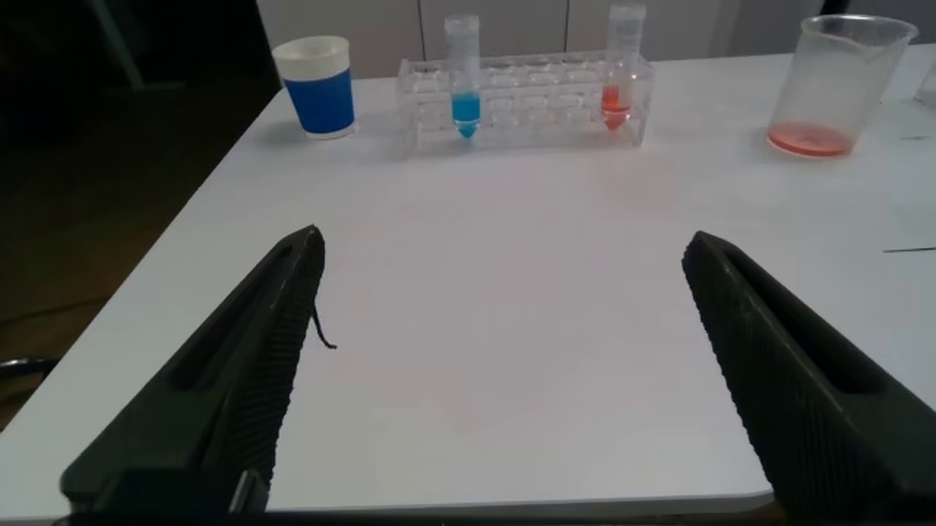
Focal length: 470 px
Along the viewing direction, how far away is the cup at x=313, y=63?
A) 461 mm B) 956 mm
A) 461 mm
I'm curious how long the cup at x=313, y=63 is.
A) 63 mm B) 107 mm
B) 107 mm
What depth does the camera see the blue-pigment test tube at x=462, y=27 at?
A) 416 mm B) 289 mm C) 599 mm
A) 416 mm
I'm curious how wide the cup at x=313, y=63 is.
A) 131 mm B) 64 mm
B) 64 mm
how far is it the cup at x=313, y=63 to the blue-pigment test tube at x=462, y=27
A) 53 mm B) 153 mm C) 260 mm D) 90 mm
B) 153 mm
